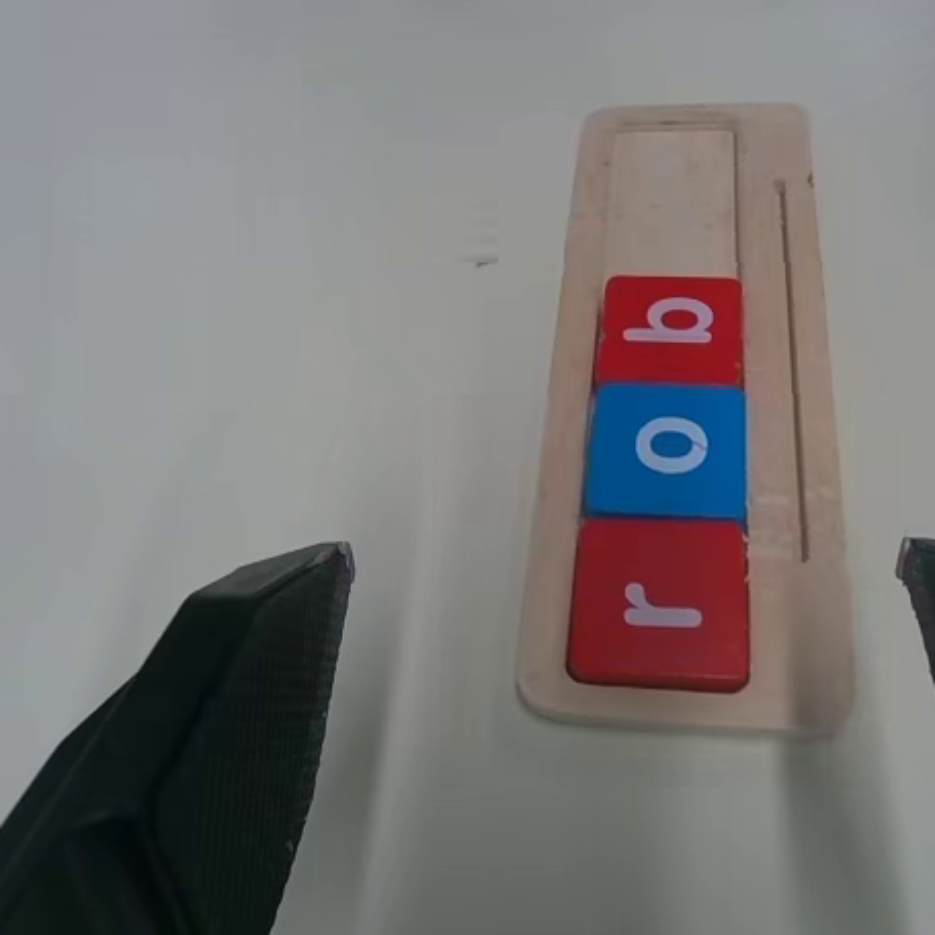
Is the blue tile at (667, 456) too wide relative to a 2 centimetres gripper opening?
1: No 2: Yes
Answer: 2
what's the camera-frame offset from the blue tile at (667, 456) to the red tile at (657, 583) (left/right, up/down, forward/back)?
1: 0.3 centimetres to the left, 2.4 centimetres down, 1.3 centimetres back 2: 0.3 centimetres to the left, 2.4 centimetres up, 1.3 centimetres back
Answer: 1
Does the red tile at (657, 583) measure wider than 6 centimetres?
1: No 2: Yes
Answer: 1
